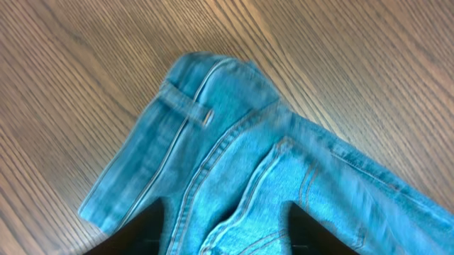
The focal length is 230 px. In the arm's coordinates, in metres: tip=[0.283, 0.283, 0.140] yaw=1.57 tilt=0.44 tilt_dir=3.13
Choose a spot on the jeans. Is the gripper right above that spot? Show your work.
Jeans: pixel (223, 154)
Spot straight below the gripper: (225, 162)
Offset right in the image ≈ -0.002 m
Offset up in the image ≈ 0.007 m
Image right, in the arm's axes = (cos(yaw), sin(yaw)) = (cos(1.57), sin(1.57)) = (0.001, 1.000)
Image up, in the arm's axes = (-sin(yaw), cos(yaw)) = (-1.000, 0.001)
Move = offset right · image right + offset up · image up = -0.002 · (0.001, 1.000) + 0.007 · (-1.000, 0.001) = (-0.007, -0.002) m
Goal = tip + move = (0.283, 0.283) + (-0.007, -0.002) = (0.276, 0.281) m
Distance to move = √((-0.007)² + (-0.002)²) = 0.007 m
Lined up (within 0.02 m)? 0.007 < 0.02, so yes
